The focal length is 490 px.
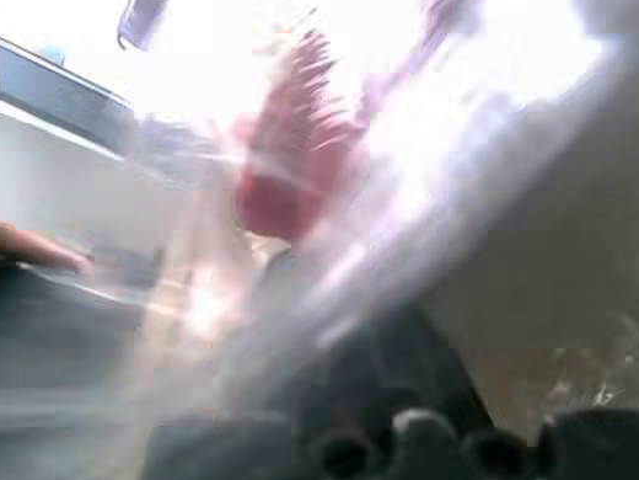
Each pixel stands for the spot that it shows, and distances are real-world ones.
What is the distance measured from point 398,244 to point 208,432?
88 mm

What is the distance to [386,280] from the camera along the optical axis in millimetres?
136

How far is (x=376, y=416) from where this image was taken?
0.307 ft

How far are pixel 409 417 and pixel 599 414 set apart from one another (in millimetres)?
24

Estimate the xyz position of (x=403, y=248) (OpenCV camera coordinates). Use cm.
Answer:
(2.3, 0.2, 13.6)

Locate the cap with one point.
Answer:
[291, 164]

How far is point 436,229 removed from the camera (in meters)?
0.13

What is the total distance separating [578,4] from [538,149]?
0.126 feet

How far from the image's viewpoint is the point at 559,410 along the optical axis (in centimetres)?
10.8

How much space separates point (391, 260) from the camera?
0.452ft

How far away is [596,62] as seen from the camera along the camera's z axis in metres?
0.12

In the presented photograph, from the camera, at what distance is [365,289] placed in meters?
0.14

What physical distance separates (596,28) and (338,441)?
0.394ft

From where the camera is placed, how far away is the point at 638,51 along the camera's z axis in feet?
0.39

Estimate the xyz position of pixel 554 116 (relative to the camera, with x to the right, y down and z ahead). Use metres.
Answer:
(0.058, -0.030, 0.123)
